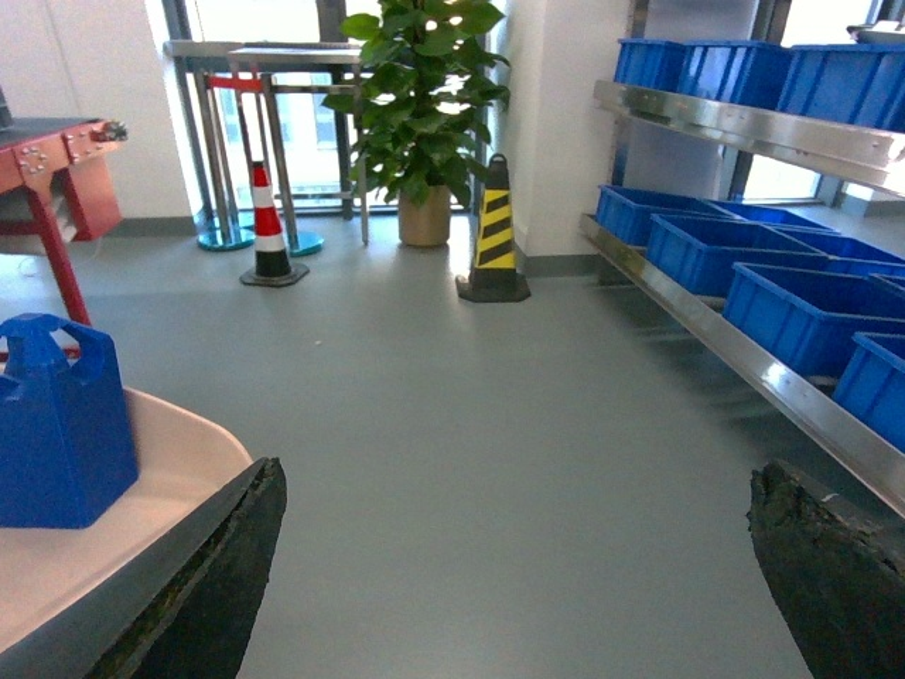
How does the arm need to move the fingertips, in the gripper frame, to reach the tray near (126, 525)?
(1) 16.2 cm left; 12.5 cm down; 9.9 cm forward (2) 16.2 cm left; 12.5 cm up; 9.9 cm forward (3) 16.2 cm right; 12.5 cm up; 9.9 cm forward (4) 16.2 cm right; 12.5 cm down; 9.9 cm forward
(1)
